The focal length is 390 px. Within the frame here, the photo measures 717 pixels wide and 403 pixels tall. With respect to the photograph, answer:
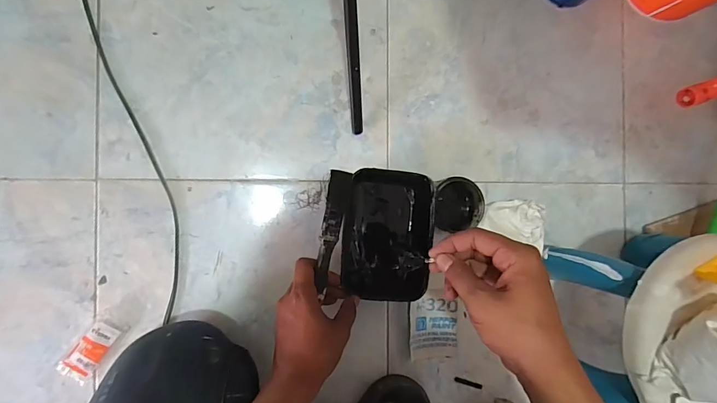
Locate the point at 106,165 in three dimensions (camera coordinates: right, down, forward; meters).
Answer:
(-0.336, -0.049, 0.515)

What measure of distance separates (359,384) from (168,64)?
0.523 metres

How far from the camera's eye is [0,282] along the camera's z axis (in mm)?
487

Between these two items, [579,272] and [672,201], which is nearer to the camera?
[579,272]

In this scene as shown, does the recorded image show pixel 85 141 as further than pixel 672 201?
No

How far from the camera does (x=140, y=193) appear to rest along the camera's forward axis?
52.1 cm

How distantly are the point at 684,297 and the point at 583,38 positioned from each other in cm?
41.8

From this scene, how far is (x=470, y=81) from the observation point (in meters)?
0.592

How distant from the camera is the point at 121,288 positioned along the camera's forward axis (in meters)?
0.515

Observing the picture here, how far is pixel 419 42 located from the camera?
58.3cm

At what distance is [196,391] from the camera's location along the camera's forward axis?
1.284 feet

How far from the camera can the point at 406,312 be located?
56.6 cm

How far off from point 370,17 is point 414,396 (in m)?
0.548

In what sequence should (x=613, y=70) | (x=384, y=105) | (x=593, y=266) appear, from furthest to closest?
(x=613, y=70), (x=384, y=105), (x=593, y=266)

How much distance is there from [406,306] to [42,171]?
1.703 feet

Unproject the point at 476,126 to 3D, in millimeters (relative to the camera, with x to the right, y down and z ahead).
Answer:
(179, -113, 596)

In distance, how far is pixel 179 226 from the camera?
20.67 inches

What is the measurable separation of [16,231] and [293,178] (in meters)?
0.358

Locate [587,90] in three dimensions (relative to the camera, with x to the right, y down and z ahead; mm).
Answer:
(361, -175, 624)

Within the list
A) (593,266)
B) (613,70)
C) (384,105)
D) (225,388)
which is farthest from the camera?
(613,70)

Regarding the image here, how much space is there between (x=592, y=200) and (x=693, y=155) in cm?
20.5

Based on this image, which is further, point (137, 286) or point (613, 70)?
point (613, 70)

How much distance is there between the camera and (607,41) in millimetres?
632
